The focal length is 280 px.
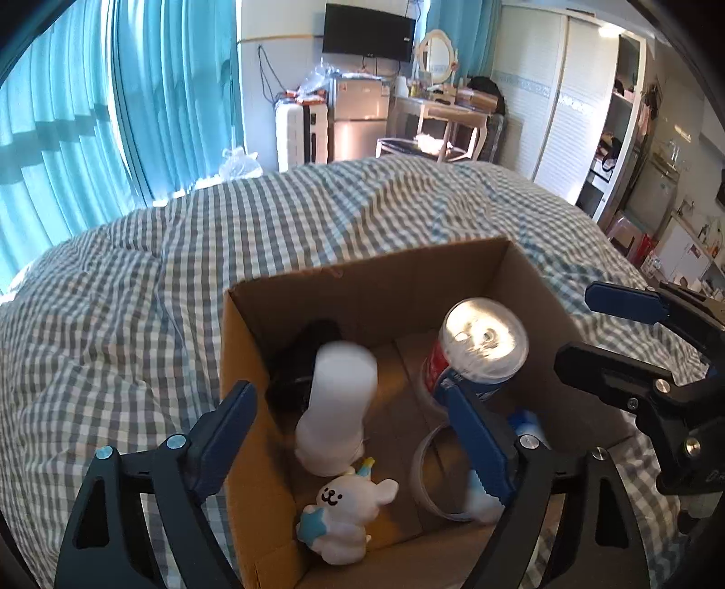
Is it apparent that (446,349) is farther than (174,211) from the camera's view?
No

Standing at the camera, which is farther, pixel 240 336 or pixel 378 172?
pixel 378 172

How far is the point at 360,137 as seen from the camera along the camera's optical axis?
1641 millimetres

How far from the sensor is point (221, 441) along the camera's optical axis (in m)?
0.076

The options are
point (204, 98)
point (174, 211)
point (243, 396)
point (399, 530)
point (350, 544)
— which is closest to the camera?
point (243, 396)

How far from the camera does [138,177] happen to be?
4.696 feet

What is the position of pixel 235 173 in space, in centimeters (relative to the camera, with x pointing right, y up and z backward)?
(-62.9, 74.2, -128.8)

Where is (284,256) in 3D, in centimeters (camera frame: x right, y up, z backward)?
(-8.1, 6.5, -32.3)

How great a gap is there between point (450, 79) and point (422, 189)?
2.295 m

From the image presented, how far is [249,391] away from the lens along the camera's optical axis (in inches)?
4.12

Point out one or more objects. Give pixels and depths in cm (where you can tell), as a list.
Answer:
- white bottle (338, 407): 14.5 cm
- open cardboard box (246, 347): 17.4 cm
- dressing table (444, 113): 109.2 cm
- clear ring-shaped container (425, 471)
- checked duvet (136, 317): 24.1 cm
- fridge (357, 118): 153.5 cm

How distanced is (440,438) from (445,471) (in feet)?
0.096

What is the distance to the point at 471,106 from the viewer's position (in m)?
1.635

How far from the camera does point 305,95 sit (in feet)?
4.512

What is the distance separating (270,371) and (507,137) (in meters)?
2.882

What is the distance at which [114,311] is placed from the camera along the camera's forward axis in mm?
236

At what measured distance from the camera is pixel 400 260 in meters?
0.187

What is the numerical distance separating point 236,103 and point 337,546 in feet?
7.388
